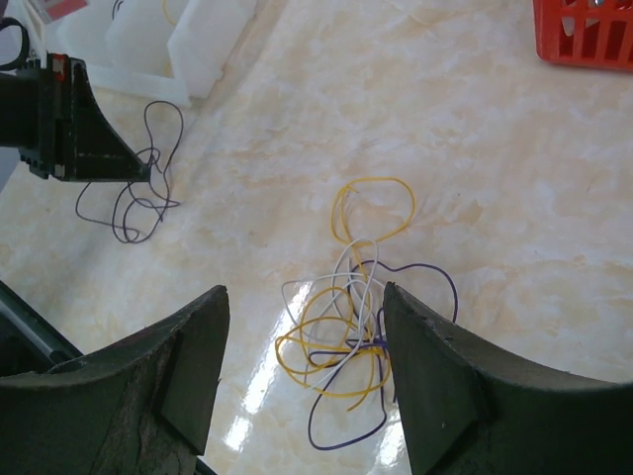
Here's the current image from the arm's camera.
Measured from the fingertips, the red basket seen at x=587, y=34 is 0.273 m away.
